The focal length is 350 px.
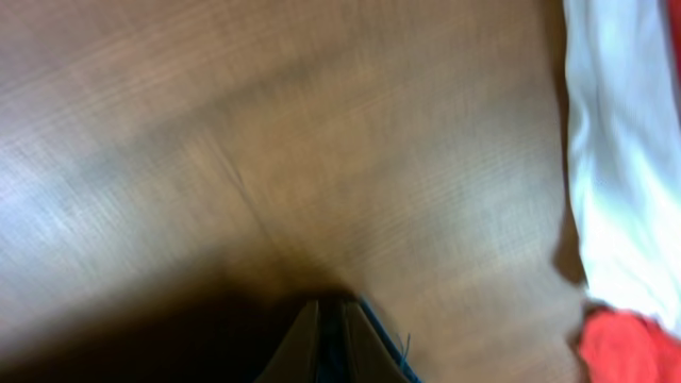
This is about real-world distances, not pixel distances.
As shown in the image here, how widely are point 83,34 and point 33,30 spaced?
17mm

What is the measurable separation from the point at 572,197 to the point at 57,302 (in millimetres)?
269

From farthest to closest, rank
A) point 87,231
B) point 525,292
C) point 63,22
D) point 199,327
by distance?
point 525,292 → point 199,327 → point 87,231 → point 63,22

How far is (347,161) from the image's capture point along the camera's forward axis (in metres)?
0.165

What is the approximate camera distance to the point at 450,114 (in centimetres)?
16.6

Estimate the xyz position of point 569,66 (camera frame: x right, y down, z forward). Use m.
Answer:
(0.112, -0.060, 0.164)

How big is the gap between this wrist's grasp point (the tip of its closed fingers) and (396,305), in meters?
0.109

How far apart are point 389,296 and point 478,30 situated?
14.1 centimetres

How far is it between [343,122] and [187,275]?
10.5cm

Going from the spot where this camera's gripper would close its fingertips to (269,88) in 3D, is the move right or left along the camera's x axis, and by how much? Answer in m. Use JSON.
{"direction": "left", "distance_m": 0.029}

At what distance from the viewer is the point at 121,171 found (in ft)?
0.489

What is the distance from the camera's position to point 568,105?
0.571 feet

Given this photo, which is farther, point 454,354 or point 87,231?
point 454,354

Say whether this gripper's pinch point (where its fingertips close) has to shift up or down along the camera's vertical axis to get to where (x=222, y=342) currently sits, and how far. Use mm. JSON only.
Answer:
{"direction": "down", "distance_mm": 46}

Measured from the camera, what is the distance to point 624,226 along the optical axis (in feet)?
0.603

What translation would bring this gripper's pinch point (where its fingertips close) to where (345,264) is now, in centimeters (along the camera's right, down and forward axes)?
(0.4, 0.4, 8.6)

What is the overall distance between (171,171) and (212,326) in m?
0.084

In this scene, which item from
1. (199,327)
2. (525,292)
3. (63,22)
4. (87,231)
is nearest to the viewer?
(63,22)

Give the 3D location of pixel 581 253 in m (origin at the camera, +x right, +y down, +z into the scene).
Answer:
(0.139, 0.036, 0.195)

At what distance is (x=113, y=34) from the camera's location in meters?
0.134

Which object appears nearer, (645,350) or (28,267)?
(28,267)

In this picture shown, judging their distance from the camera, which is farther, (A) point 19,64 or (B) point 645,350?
(B) point 645,350

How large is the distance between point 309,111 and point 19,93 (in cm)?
11.4

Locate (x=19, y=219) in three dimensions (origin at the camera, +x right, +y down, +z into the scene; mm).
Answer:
(-138, 13, 148)

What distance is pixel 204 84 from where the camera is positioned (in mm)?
144

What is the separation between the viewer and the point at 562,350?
0.227 metres

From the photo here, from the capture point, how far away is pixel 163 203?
0.513 feet
